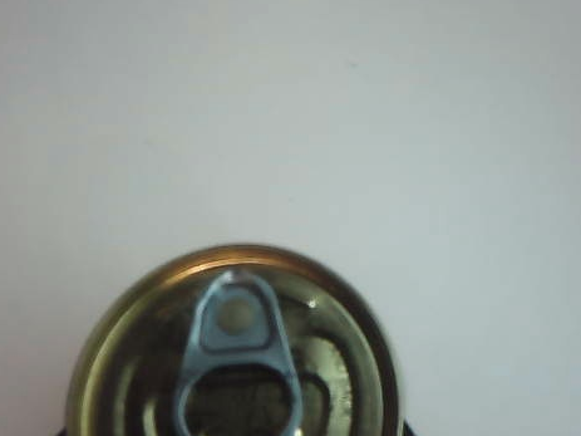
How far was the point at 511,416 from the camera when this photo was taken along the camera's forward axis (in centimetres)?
16.2

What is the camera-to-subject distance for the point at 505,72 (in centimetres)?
22.0

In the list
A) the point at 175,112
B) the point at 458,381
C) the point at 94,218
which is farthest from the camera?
the point at 175,112

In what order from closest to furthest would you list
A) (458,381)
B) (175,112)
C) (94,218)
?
(458,381), (94,218), (175,112)

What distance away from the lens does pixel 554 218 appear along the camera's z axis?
19.1cm

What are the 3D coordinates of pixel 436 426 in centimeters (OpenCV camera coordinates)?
(4.1, 5.9, 16.1)

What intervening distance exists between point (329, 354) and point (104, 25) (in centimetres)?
19.2

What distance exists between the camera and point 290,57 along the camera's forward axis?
0.226 m

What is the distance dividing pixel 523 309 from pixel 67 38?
0.655ft

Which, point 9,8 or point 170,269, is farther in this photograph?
point 9,8

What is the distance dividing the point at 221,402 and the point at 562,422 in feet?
0.374

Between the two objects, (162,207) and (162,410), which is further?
(162,207)

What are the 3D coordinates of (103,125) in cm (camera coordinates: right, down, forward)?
(-6.9, -3.4, 21.2)

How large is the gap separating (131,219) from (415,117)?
0.357 feet

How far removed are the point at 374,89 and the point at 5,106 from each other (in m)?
0.140

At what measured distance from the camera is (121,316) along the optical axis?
10.0 centimetres

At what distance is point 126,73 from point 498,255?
15.4cm

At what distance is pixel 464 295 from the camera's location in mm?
179

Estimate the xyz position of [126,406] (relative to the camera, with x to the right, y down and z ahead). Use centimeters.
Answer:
(-2.7, 3.1, 9.4)

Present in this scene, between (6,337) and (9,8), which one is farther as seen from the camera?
(9,8)

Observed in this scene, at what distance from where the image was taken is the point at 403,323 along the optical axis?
17.5 cm

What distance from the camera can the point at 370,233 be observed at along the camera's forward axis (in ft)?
0.622

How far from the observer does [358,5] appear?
23.9 centimetres
